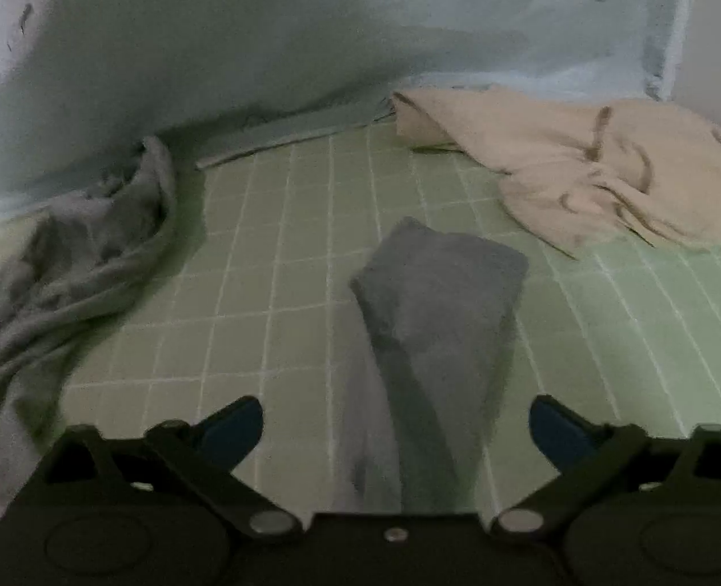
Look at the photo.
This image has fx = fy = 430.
[request] Report the depth value at the surface at (453,410). In mm, please. Reply in plain English.
[reply] 205 millimetres or so.
[request] how far away is the surface at (353,387) from the surface at (261,317)
In mm, please. Reply in plain English.
[reply] It's about 80 millimetres.
[request] So which is further, the surface at (280,437) or the surface at (607,62)? Reply in plain English.
[reply] My answer is the surface at (607,62).
[request] Now find how far the surface at (455,320) is from the surface at (607,62). In mm, please. Reply in plain English.
[reply] Somewhere around 397 millimetres.
[request] How far away does the surface at (353,387) sit from the point where this was shot, in mm? Reply in plain English.
[reply] Its depth is about 222 millimetres.
[request] Tell me how far it is between the surface at (296,207) and the surface at (453,410). In mm, please. Reply in plain English.
[reply] The distance is about 209 millimetres.
